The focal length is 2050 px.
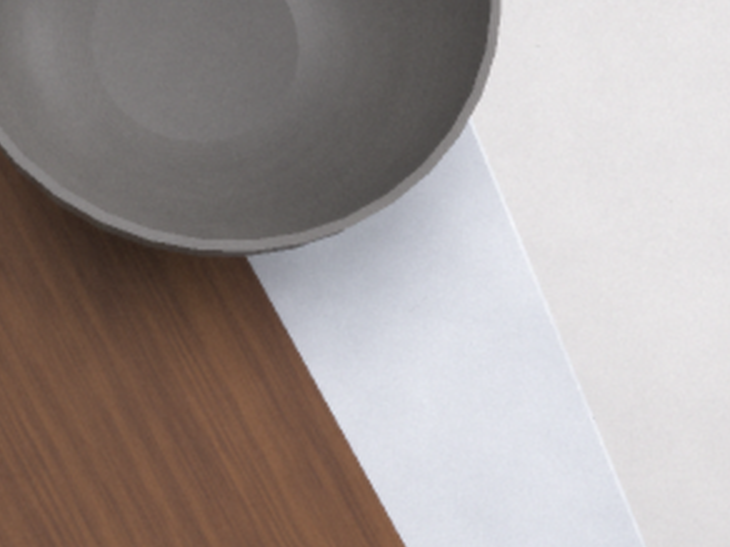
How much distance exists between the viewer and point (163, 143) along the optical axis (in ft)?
2.041

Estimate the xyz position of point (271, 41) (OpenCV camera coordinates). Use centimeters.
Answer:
(-2.9, -7.2, 63.8)

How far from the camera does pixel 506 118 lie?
1378mm

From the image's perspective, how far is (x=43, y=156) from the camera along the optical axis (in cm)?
59.2

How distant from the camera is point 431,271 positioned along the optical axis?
2.092ft

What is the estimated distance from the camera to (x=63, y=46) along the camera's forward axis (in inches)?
24.47

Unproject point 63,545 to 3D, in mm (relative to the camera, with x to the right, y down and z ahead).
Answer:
(-87, 79, 592)

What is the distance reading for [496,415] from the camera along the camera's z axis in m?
0.631

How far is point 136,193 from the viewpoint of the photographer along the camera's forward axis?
0.606 metres

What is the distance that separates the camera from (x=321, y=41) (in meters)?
0.640

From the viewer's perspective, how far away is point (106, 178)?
60.5 centimetres
